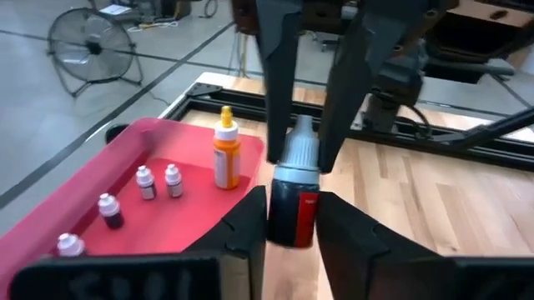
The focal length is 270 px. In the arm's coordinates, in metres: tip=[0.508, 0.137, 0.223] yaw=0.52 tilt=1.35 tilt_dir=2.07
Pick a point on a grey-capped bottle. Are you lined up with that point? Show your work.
Grey-capped bottle: at (294, 185)
Going straight down, the gripper lands at: (294, 199)
Offset right in the picture ≈ -0.001 m
Offset up in the picture ≈ -0.006 m, after correcting for the viewing angle (in raw pixels, the point is above the landing spot)
Picture right, in the arm's axes = (cos(yaw), sin(yaw)) = (cos(0.52), sin(0.52)) = (0.868, 0.497)
Picture up, in the arm's axes = (-sin(yaw), cos(yaw)) = (-0.497, 0.868)
Move = offset right · picture right + offset up · picture up = -0.001 · (0.868, 0.497) + (-0.006) · (-0.497, 0.868) = (0.002, -0.006) m
Goal = tip + move = (0.508, 0.137) + (0.002, -0.006) = (0.510, 0.131) m
Distance to move = √(0.002² + (-0.006)²) = 0.006 m
Lined up (within 0.02 m)? 0.006 < 0.02, so yes
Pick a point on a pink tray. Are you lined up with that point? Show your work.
Pink tray: at (180, 212)
Going straight down, the gripper lands at: (294, 199)
Offset right in the picture ≈ -0.110 m
Offset up in the picture ≈ 0.167 m, after correcting for the viewing angle (in raw pixels, the point is below the landing spot)
Picture right, in the arm's axes = (cos(yaw), sin(yaw)) = (cos(0.52), sin(0.52)) = (0.868, 0.497)
Picture up, in the arm's axes = (-sin(yaw), cos(yaw)) = (-0.497, 0.868)
Move = offset right · picture right + offset up · picture up = -0.110 · (0.868, 0.497) + 0.167 · (-0.497, 0.868) = (-0.178, 0.090) m
Goal = tip + move = (0.508, 0.137) + (-0.178, 0.090) = (0.330, 0.227) m
Distance to move = √((-0.178)² + 0.090²) = 0.199 m
Lined up (within 0.02 m)? 0.199 ≥ 0.02, so no
